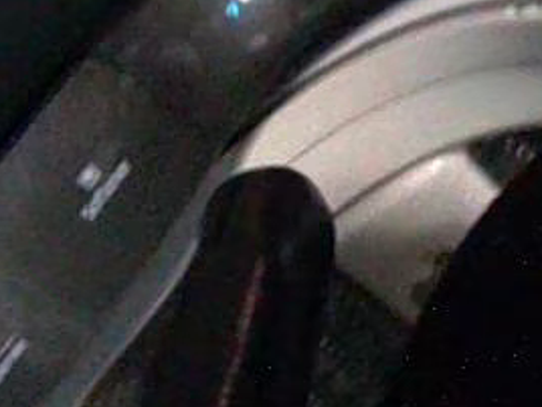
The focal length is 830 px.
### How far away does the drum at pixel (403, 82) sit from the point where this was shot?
435 millimeters

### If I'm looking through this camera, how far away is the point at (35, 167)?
402 millimeters

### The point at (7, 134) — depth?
387 millimeters

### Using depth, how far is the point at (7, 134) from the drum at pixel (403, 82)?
198 millimeters

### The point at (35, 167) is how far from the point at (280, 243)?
335 millimeters

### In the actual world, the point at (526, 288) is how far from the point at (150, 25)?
321 millimeters

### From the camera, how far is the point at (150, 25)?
389 millimeters

